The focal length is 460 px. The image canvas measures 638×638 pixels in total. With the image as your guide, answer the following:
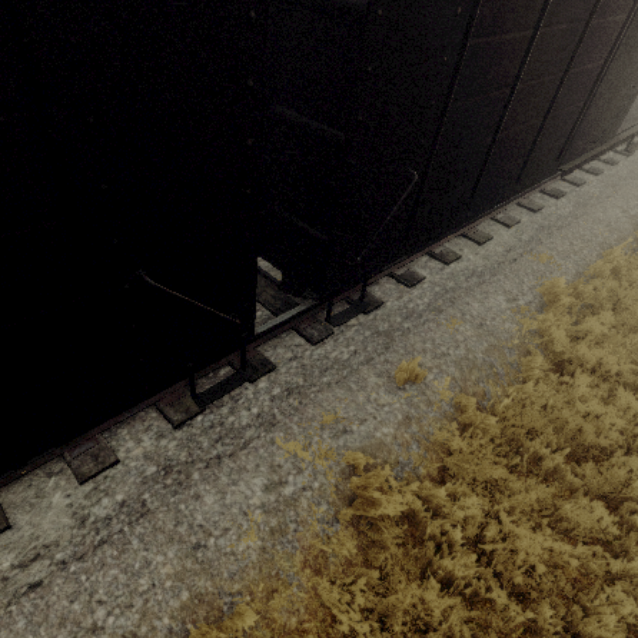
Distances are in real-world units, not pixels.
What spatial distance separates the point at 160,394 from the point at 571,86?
6.55m

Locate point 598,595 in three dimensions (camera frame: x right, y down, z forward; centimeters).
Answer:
(266, 267, 444)

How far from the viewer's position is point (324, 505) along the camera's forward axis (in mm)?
4525

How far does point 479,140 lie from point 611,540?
4532 mm

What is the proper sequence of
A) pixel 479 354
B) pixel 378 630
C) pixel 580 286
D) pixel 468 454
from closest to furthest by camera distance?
pixel 378 630
pixel 468 454
pixel 479 354
pixel 580 286

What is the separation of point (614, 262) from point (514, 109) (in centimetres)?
446

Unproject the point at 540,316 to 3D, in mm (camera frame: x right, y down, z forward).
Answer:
(3027, 14, 6675)

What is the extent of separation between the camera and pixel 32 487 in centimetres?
395

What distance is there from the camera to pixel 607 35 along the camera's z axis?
6506mm

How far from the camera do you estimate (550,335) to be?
721cm

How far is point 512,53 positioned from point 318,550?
526 cm

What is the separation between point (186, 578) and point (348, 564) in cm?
160

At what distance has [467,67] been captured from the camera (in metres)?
4.48

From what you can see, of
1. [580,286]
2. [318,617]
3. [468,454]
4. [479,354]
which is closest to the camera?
[318,617]

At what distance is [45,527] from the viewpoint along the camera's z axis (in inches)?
146

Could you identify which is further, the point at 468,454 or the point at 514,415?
the point at 514,415

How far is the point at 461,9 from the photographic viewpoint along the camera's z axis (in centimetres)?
396

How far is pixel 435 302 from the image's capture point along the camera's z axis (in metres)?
7.11

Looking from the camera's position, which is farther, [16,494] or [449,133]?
[449,133]

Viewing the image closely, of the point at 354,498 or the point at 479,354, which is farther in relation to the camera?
the point at 479,354

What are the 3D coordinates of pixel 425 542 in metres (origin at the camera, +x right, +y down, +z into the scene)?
(1.06, 2.28, 4.57)

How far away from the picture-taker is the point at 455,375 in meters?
6.14

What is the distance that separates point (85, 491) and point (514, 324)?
6.16 meters
